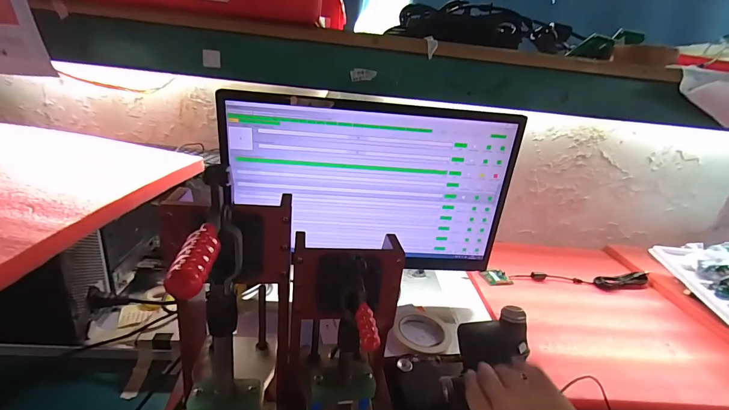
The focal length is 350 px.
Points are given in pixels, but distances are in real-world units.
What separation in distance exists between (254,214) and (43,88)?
798 mm

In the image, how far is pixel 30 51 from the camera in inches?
14.58

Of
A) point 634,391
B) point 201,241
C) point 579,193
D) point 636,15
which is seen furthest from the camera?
point 579,193

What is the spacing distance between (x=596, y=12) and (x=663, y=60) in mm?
349

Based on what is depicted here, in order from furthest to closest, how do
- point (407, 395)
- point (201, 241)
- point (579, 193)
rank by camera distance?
point (579, 193)
point (407, 395)
point (201, 241)

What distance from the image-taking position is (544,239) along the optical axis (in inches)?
37.11

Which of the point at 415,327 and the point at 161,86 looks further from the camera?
the point at 161,86

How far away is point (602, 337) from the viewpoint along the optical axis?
2.051 feet

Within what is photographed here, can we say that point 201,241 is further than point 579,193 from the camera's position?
No

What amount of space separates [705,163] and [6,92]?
1.607 meters

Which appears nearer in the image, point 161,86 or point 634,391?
point 634,391

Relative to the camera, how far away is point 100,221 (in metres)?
0.464

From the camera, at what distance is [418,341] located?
0.589 meters

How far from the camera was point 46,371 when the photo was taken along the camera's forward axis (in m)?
0.472

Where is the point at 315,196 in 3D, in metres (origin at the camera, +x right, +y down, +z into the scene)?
(-0.090, -0.015, 0.649)

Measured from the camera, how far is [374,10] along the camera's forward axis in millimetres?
732

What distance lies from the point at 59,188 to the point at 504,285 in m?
0.799

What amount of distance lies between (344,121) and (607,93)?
359 millimetres

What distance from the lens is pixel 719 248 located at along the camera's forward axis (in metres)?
0.842

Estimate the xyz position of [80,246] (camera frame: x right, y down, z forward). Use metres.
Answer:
(-0.399, 0.059, 0.494)

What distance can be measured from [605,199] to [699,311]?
32.4 centimetres

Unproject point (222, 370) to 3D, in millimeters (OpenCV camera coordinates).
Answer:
(-126, 147, 313)

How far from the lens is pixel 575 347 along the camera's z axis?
1.956ft
